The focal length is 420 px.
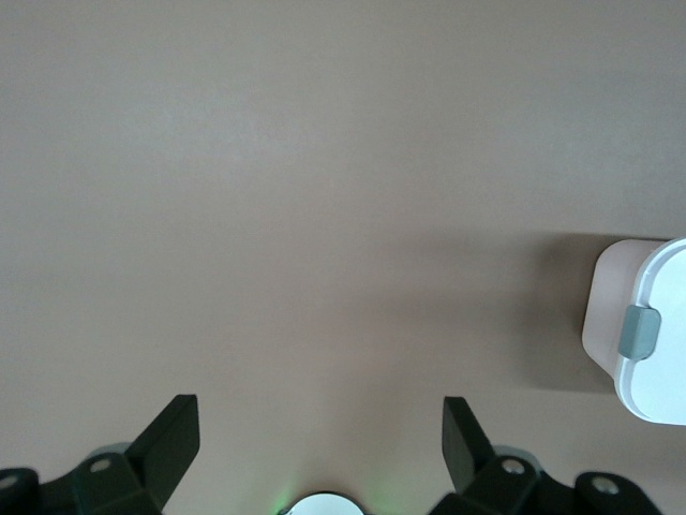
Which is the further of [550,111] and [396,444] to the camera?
[396,444]

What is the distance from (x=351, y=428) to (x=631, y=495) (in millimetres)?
647

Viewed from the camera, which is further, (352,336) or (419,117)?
(352,336)

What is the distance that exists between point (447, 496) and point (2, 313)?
812 mm

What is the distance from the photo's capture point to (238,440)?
701 millimetres

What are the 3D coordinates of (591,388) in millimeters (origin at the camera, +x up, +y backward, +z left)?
(-208, -676, -402)

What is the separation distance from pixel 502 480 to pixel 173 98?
0.642m

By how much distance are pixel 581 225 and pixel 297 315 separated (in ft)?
1.497

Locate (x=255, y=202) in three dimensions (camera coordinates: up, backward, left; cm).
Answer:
(9.0, -62.3, 13.6)

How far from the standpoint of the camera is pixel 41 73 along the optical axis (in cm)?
59.0

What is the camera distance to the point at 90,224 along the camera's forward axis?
2.073ft

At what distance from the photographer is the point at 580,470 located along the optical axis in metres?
0.706

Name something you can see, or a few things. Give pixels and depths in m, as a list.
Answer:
- box [643, 334]: 0.488 m

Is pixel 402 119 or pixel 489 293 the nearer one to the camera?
pixel 402 119

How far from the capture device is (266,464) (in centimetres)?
70.9

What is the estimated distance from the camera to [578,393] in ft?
2.226

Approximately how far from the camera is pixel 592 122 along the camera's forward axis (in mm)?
596

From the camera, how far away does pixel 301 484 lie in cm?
71.7
